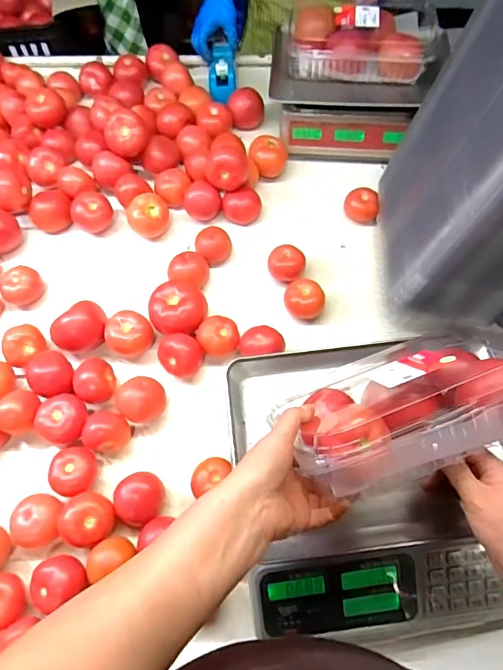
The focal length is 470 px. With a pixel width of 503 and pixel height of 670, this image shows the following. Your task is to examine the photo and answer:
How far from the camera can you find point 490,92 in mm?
502

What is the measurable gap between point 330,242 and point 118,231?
392mm

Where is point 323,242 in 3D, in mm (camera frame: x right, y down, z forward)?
(130, -166, 848)

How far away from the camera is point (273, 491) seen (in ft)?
1.269

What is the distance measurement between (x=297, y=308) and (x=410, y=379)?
12.19 inches

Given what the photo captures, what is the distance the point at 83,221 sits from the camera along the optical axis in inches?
32.72

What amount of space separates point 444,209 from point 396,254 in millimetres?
130

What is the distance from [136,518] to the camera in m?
0.605

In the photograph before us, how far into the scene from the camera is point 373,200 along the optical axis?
0.822 meters

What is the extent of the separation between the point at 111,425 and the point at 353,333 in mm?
394

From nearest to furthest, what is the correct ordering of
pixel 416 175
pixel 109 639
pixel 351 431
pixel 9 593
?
pixel 109 639, pixel 351 431, pixel 9 593, pixel 416 175

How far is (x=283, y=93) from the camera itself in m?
0.882

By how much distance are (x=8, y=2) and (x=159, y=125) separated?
2.551 feet

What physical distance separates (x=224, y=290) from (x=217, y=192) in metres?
0.175

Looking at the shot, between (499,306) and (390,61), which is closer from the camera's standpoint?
(499,306)

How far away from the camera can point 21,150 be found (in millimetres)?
891

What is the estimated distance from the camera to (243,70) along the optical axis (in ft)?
3.600

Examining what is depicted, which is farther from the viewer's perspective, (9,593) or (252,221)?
(252,221)

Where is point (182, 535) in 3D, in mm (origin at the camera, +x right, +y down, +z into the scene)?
(-51, 150, 352)

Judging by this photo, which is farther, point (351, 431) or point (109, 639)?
point (351, 431)

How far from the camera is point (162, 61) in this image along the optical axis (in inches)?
39.74

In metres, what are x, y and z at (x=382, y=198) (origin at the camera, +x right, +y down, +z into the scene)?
(0.216, -0.225, 0.780)

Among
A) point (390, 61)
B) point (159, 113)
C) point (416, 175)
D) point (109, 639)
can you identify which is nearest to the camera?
point (109, 639)
